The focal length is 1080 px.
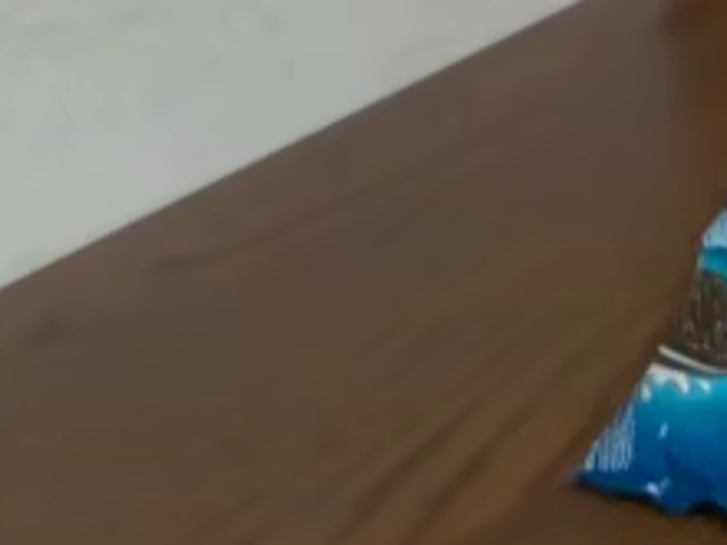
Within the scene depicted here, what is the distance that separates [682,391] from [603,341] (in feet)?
0.272

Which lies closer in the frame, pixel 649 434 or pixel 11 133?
pixel 649 434

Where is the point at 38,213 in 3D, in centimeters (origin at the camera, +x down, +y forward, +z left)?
(-3.5, 59.7, 18.5)

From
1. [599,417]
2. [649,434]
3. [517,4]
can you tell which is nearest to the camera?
[649,434]

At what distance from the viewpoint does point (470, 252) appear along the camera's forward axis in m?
0.502

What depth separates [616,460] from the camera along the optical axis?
34.0 cm

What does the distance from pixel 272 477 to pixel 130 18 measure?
305 millimetres

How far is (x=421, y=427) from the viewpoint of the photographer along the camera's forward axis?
402 millimetres

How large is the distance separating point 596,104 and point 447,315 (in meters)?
0.191

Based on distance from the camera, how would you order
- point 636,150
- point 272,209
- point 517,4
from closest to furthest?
point 636,150 < point 272,209 < point 517,4

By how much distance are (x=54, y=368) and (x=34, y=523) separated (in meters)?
0.117

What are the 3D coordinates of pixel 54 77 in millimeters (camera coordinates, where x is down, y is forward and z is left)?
(-108, 578, 169)

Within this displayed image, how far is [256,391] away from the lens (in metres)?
0.447

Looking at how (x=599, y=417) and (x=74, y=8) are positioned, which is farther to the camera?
(x=74, y=8)

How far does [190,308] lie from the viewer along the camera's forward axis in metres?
0.525

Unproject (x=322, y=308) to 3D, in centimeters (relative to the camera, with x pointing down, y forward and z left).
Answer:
(1.7, 49.2, 2.0)

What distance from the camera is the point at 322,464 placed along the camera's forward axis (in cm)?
39.5

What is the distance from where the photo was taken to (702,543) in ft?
1.065

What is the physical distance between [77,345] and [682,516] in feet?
0.985

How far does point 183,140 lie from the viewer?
2.055ft

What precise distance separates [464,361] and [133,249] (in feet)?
0.795

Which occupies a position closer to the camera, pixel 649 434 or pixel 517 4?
pixel 649 434

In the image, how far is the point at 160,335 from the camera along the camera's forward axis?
51.0cm
